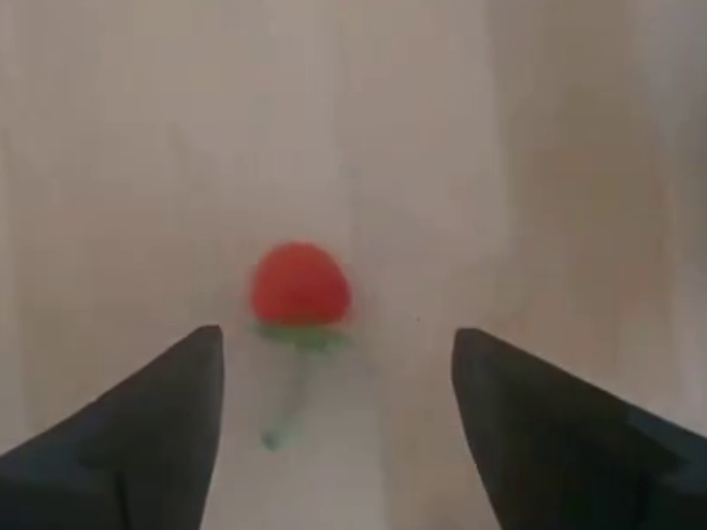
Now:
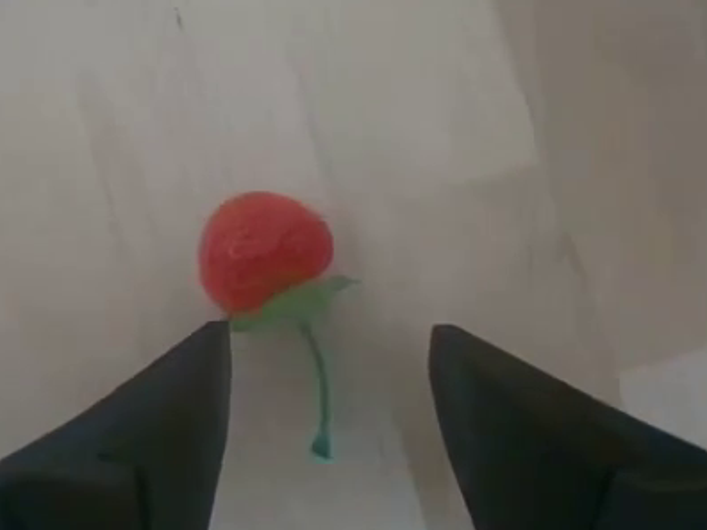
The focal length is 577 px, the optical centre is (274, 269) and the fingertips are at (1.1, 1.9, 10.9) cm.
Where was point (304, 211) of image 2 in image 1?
[333, 268]
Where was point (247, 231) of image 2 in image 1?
[289, 276]
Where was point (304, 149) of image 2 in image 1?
[340, 210]
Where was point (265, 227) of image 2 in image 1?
[303, 277]
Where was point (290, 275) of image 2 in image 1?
[314, 317]
